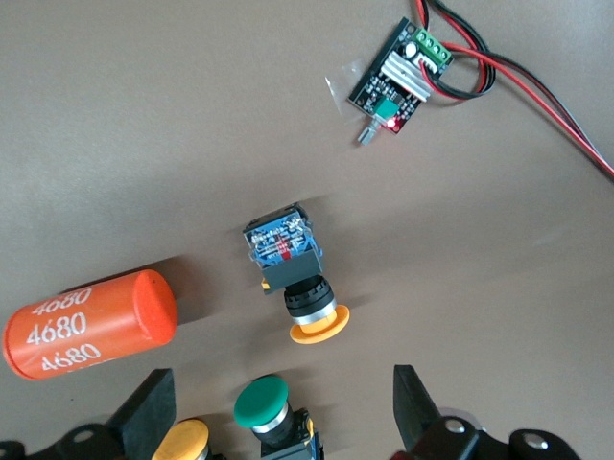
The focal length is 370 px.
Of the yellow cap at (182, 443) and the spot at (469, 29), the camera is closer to the spot at (469, 29).
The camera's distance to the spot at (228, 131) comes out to 8.4 in.
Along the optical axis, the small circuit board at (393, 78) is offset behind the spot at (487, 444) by 3.7 in.
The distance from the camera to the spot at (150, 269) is 8.8 in.
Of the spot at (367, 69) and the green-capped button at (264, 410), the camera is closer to the spot at (367, 69).
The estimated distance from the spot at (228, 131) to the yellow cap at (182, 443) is 8.3 in.
